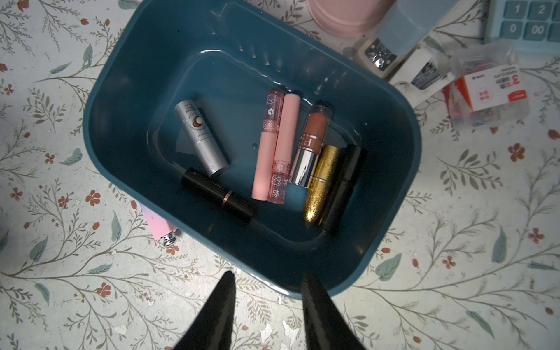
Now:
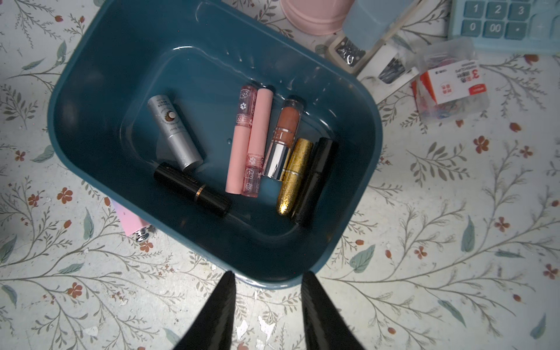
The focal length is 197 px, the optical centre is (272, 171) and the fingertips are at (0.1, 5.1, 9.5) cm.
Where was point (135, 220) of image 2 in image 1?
[163, 225]
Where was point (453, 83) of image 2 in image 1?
[492, 89]
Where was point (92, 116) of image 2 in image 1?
[121, 121]
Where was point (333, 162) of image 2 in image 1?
[361, 169]
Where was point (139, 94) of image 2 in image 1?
[165, 98]
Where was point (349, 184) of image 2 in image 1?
[383, 193]
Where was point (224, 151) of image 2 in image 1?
[250, 156]
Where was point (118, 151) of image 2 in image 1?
[145, 156]
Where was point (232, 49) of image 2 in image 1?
[259, 52]
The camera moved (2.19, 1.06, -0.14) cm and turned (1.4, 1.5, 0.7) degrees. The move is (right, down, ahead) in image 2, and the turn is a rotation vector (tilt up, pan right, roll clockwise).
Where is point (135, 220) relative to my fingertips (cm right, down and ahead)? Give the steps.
Same point in image 1: (163, 225)
Lens distortion: small
Without the rotation = (163, 225) rotated by (-1.4, -1.5, -0.7) degrees = (156, 232)
Parallax in x = 156 - 135 = 21 px
Pixels from centre = 156 - 272 = -116 px
Depth = (focal length × move right - pixels from centre × move ahead) / parallax = (197 × 2.19 - (-116) × (-0.14)) / 21 = (431.43 - 16.24) / 21 = 415.19 / 21 = 19.8 cm
Right of the camera ≈ -13.7 cm
Down from the camera ≈ 4.6 cm
Offset = (right, down, depth) - fingertips = (-13.7, 4.6, 19.8) - (0.1, 5.1, 9.5) = (-13.8, -0.5, 10.3) cm
Is that point where the fingertips would close? no
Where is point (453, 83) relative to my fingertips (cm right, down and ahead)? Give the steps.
Same point in image 1: (492, 89)
Lens distortion: small
Without the rotation = (492, 89) rotated by (-1.4, -1.5, -0.7) degrees = (478, 94)
Parallax in x = 478 - 453 = 25 px
Pixels from centre = 478 - 272 = 206 px
Depth = (focal length × move right - pixels from centre × move ahead) / parallax = (197 × 2.19 - 206 × (-0.14)) / 25 = (431.43 - (-28.84)) / 25 = 460.27 / 25 = 18.4 cm
Right of the camera ≈ 17.1 cm
Down from the camera ≈ -7.7 cm
Offset = (right, down, depth) - fingertips = (17.1, -7.7, 18.4) - (0.1, 5.1, 9.5) = (17.0, -12.8, 8.9) cm
Is that point where the fingertips would close? no
